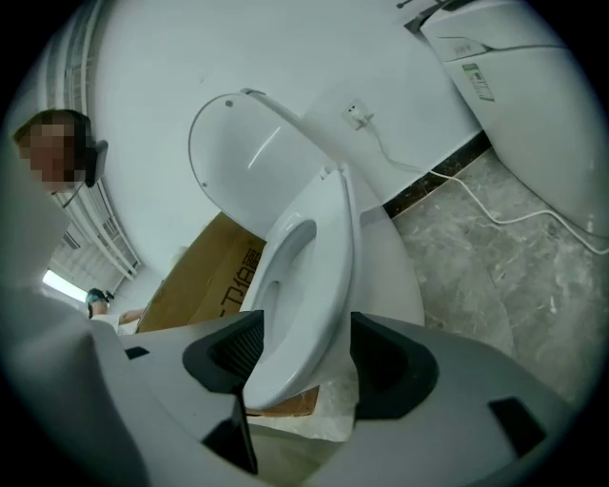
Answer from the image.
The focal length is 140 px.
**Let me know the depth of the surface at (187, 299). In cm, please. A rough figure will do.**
About 35 centimetres.

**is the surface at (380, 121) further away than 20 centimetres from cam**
yes

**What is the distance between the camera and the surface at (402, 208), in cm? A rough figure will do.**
Depth: 58 centimetres.

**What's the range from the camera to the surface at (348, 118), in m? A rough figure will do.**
Maybe 0.39 metres.

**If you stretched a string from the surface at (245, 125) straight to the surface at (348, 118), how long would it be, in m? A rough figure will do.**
It's about 0.35 metres.

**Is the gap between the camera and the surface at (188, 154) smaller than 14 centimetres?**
no

